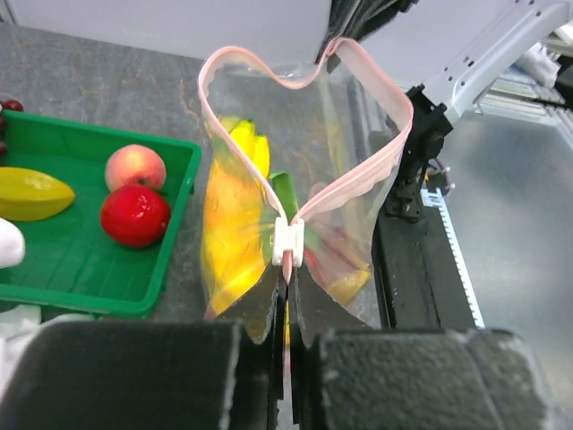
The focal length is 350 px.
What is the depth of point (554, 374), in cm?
44.4
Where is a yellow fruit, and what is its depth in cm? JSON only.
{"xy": [32, 196], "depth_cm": 40.2}
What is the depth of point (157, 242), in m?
0.439
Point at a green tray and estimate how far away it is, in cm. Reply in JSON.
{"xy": [74, 269], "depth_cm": 40.4}
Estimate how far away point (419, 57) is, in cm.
77.6
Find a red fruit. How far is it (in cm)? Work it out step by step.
Pixel: (136, 214)
Opposite edges: (103, 205), (167, 226)
Span in the image = √((167 − 103)² + (226 − 205)²) = 67 px
Actual span ≈ 7.2 cm
Depth = focal length × actual span ÷ span in the image = 350 × 7.2 ÷ 67 = 37.6 cm
